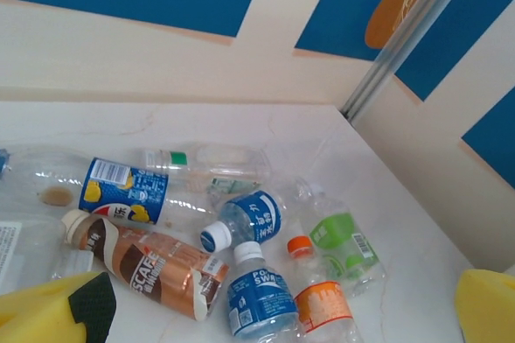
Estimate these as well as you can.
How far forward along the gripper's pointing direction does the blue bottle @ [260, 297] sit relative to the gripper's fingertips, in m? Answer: 0.17 meters
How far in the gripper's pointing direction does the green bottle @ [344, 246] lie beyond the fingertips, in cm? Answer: 27 centimeters
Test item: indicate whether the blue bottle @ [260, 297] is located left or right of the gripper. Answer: left
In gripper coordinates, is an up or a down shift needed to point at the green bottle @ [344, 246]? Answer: down
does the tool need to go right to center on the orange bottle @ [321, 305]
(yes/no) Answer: yes
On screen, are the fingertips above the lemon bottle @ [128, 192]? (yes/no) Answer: no
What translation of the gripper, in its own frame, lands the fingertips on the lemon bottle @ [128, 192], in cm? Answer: left by 15 centimeters, down by 10 centimeters, forward by 23 centimeters
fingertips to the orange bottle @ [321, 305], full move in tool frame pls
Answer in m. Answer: right by 0.04 meters, down by 0.22 meters, forward by 0.18 meters
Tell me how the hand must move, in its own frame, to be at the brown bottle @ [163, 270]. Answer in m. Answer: left by 0.10 meters, down by 0.15 meters, forward by 0.16 meters
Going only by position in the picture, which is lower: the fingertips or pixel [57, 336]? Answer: pixel [57, 336]
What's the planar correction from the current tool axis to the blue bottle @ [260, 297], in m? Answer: left by 0.02 meters, down by 0.18 meters
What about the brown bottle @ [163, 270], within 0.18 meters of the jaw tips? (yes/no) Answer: no
